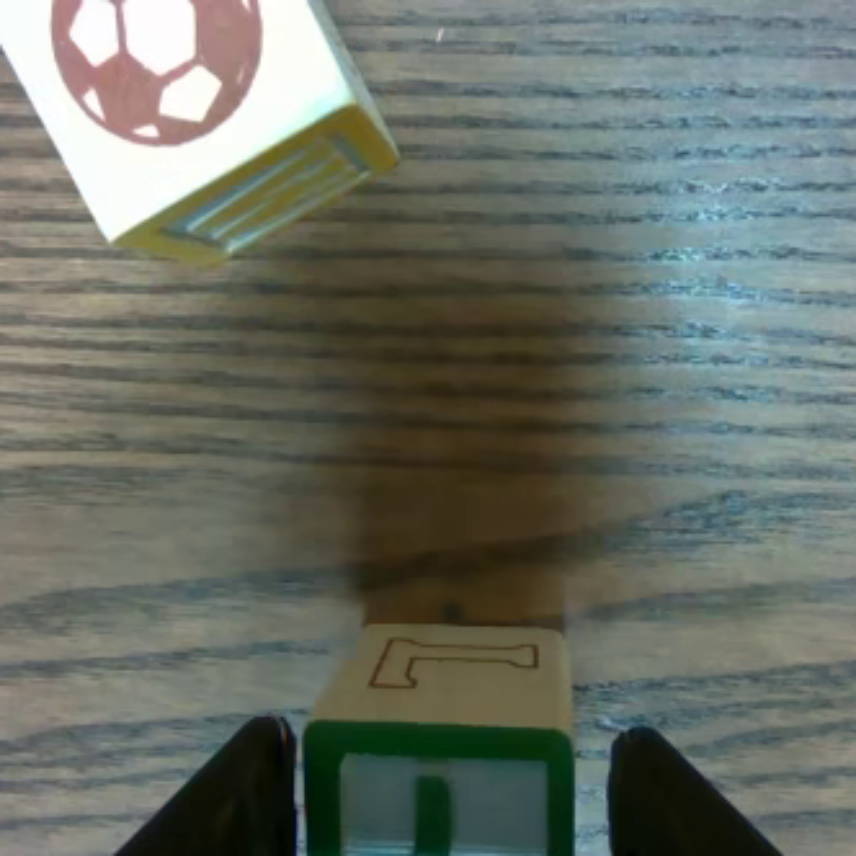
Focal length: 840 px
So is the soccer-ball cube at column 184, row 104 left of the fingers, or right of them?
left

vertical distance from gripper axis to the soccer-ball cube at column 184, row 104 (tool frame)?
up by 6.9 cm

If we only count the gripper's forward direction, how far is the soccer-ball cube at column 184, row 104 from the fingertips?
1.6 cm

